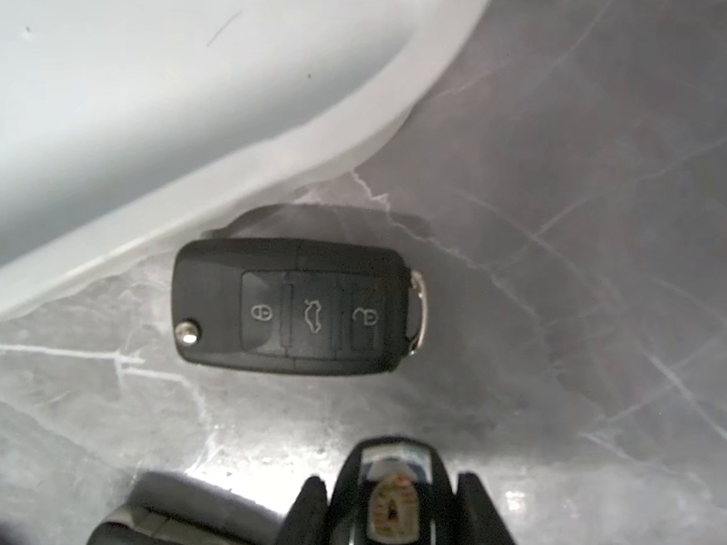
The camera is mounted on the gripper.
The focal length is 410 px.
The longest measurement of the black car key at pixel 297,306 is around 7.0 cm.
From the lens, the black car key at pixel 297,306 is about 10.7 cm away.
